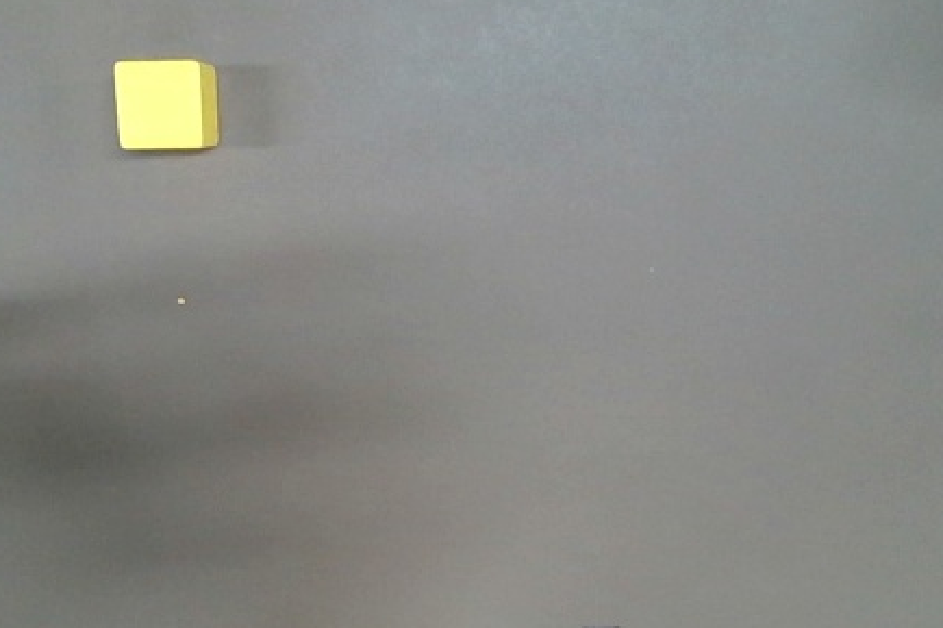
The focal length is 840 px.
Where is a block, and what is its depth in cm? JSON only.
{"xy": [166, 105], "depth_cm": 48.3}
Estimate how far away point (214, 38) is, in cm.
52.4
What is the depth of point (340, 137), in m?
0.538
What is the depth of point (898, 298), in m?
0.557
